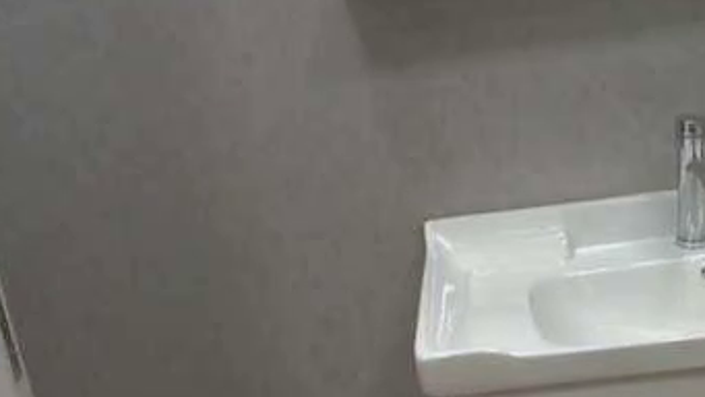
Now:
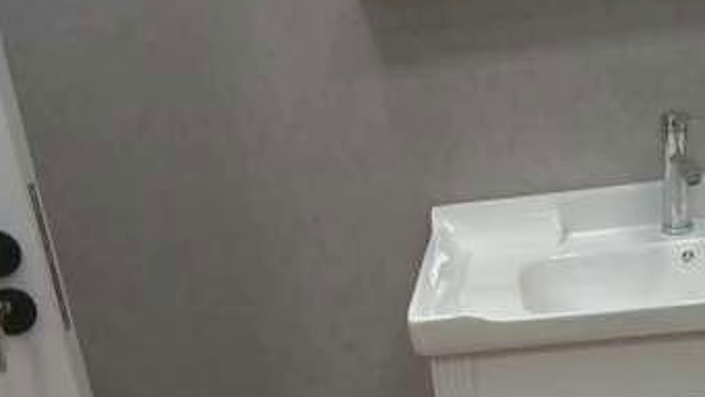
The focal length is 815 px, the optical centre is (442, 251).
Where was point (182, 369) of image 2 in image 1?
[147, 390]
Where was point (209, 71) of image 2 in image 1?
[171, 75]
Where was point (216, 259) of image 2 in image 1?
[180, 274]
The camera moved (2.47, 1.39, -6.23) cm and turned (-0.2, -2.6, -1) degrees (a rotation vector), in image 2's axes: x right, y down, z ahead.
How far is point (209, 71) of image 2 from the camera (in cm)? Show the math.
Same point in image 1: (171, 75)
Lens distortion: small
Corrected for the turn = (171, 75) rotated by (0.2, 2.6, 1) degrees = (214, 70)
Disparity in x = 214 - 209 = 5 px, too small to triangulate
Estimated depth ≈ 134.5 cm
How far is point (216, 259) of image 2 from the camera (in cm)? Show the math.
Same point in image 1: (180, 274)
Lens distortion: small
Corrected for the turn = (180, 274) rotated by (0.2, 2.6, 1) degrees = (220, 267)
Disparity in y = 267 - 259 = 8 px, too small to triangulate
Estimated depth ≈ 143.7 cm
